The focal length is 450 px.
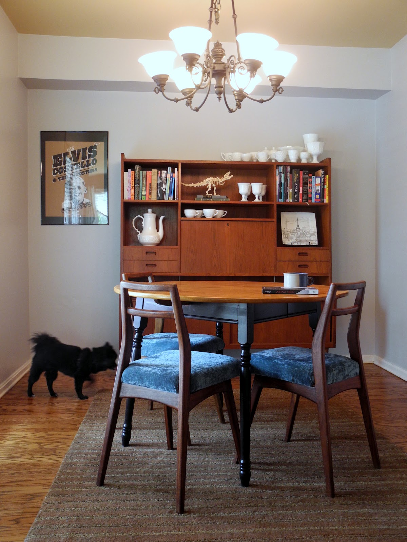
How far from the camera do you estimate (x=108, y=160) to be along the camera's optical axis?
3.86 metres

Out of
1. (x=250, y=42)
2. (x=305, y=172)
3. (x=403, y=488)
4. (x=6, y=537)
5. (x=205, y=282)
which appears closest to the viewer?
(x=6, y=537)

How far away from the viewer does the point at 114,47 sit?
3580 millimetres

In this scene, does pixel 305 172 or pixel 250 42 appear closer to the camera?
pixel 250 42

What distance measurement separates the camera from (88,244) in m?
3.88

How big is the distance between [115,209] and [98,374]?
1.38 meters

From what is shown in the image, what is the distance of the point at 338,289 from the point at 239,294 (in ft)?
1.33

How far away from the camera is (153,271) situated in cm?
364

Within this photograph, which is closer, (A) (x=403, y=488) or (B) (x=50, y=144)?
(A) (x=403, y=488)

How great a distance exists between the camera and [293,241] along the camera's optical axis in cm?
382

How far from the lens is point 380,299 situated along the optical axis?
3.97 m

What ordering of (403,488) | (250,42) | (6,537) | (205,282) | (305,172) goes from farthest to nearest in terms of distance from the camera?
(305,172) → (205,282) → (250,42) → (403,488) → (6,537)

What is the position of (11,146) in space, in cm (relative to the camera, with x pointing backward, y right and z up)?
(-331, -141, 91)

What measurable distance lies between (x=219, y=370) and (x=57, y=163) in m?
2.73

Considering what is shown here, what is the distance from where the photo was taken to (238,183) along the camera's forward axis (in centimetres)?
388

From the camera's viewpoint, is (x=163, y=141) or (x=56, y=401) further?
(x=163, y=141)

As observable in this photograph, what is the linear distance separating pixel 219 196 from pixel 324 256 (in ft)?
3.27

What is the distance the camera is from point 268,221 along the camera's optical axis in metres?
3.67

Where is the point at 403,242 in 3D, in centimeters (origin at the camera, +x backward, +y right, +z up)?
(-353, 156, 23)

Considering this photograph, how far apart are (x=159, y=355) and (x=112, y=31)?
2.69 meters

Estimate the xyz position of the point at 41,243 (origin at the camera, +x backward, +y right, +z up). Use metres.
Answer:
(-3.84, -1.38, 0.23)

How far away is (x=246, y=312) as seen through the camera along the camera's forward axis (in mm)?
1820

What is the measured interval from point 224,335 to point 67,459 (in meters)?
1.82
